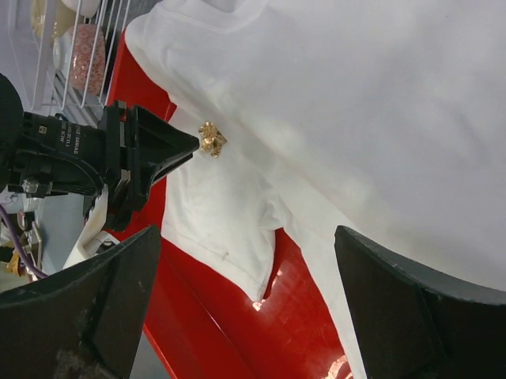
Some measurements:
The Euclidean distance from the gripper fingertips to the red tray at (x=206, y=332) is 27.2 cm.
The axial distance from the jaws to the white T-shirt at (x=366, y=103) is 11.7 cm.
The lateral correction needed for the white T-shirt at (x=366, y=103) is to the right.
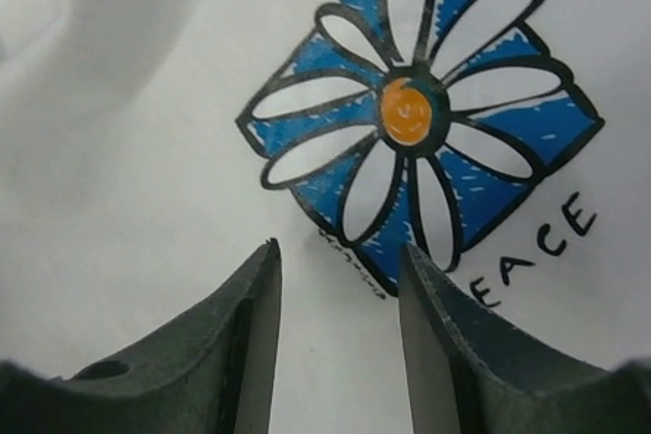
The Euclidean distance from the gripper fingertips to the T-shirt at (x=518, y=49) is 6.8 cm.
